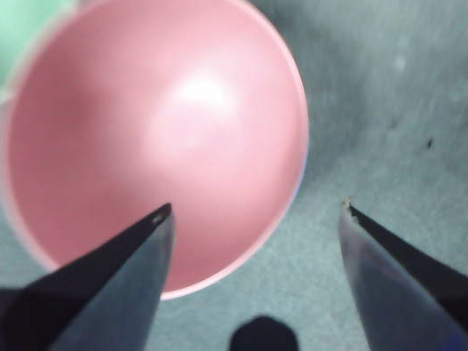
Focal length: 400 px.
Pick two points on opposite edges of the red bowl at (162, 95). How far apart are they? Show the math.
Actual size ≈ 13.6 cm
Opposite edges: (17, 96), (303, 169)
Size in pixels = √((303 − 17)² + (169 − 96)²) = 295 px
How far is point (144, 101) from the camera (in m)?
0.24
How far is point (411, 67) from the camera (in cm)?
25.6
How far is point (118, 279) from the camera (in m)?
0.09
